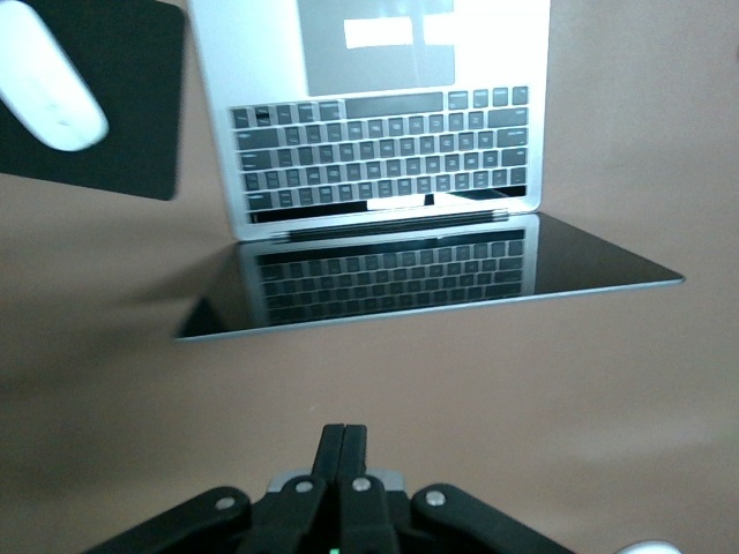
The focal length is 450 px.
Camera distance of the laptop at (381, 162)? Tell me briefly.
The laptop at (381, 162) sits 41.7 centimetres from the camera.
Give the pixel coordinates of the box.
I can't see the box here.
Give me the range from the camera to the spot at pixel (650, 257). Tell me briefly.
The distance from the camera to the spot at pixel (650, 257) is 49.2 centimetres.
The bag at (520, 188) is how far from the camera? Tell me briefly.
The camera can't see the bag from here.
